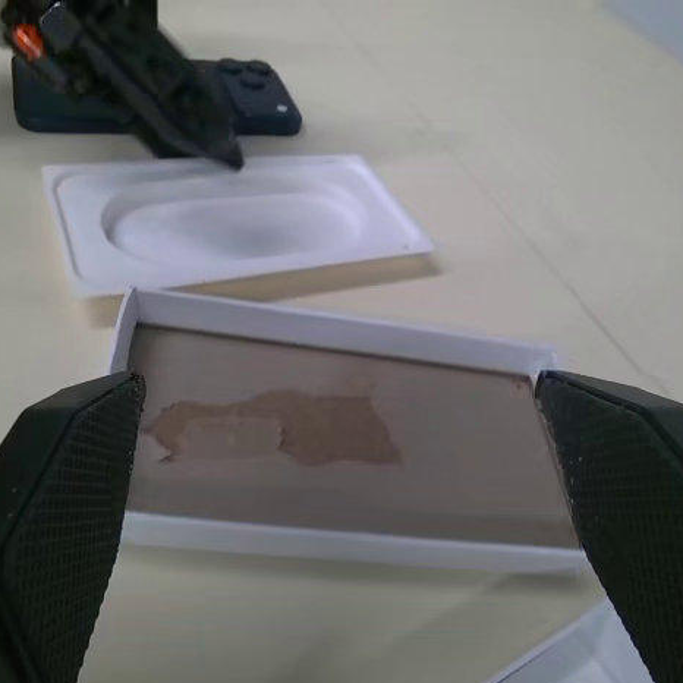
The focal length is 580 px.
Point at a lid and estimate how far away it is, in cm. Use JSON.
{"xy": [141, 223], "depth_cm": 27.0}
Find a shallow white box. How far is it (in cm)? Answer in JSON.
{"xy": [147, 308], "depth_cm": 22.7}
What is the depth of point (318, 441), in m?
0.207
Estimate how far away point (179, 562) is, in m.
0.170
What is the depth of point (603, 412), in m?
0.082
